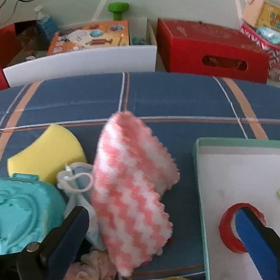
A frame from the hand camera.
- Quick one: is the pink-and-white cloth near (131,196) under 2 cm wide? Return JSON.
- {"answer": false}
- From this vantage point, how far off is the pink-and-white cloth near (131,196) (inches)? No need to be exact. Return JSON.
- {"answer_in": 6}
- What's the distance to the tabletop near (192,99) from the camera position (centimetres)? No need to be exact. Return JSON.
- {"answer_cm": 32}
